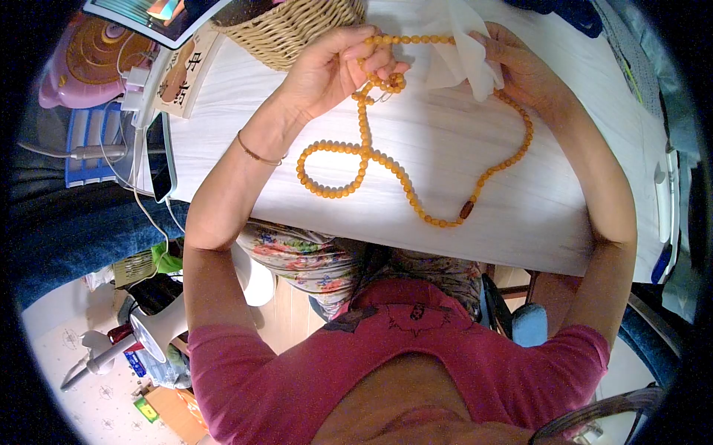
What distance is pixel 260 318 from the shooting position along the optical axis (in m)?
1.344

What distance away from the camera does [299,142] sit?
0.235m

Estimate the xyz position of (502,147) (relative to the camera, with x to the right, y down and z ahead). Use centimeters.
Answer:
(14.7, -7.5, 19.1)

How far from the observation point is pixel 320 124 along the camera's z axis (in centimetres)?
22.9

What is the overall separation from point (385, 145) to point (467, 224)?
11.5 cm

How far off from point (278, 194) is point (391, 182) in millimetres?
128

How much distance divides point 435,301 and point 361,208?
29.0cm

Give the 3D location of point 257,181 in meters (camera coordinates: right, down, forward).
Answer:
(-0.109, -0.041, 0.227)

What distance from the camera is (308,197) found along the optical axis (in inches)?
9.54

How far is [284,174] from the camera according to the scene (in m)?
0.245

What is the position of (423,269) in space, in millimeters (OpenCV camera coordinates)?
(129, 99, 436)

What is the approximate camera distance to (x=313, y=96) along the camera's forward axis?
17.3 cm

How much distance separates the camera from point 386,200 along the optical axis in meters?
0.226

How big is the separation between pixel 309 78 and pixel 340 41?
3.9 centimetres

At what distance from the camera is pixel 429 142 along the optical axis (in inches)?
8.24

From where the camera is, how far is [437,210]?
0.217 metres
